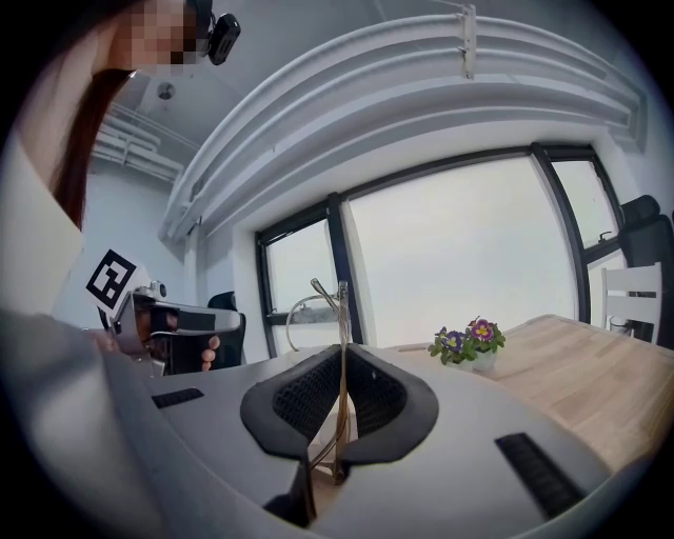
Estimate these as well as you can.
From the viewpoint of this photo, pixel 364,262 is one hundred thirteen centimetres away.
Pixel 314,151 and pixel 400,293 sit about one hundred fourteen centimetres from each other.
Pixel 477,188 and pixel 480,305 are seventy-seven centimetres apart.
Pixel 455,283 lies at a distance from pixel 364,262 of about sixty-two centimetres.
In the comparison between pixel 314,151 and pixel 338,188, the closer to the camera is pixel 314,151.
Pixel 477,188 appears at a camera distance of eighty-one centimetres.
The picture puts pixel 455,283 at a depth of eighty-seven centimetres.
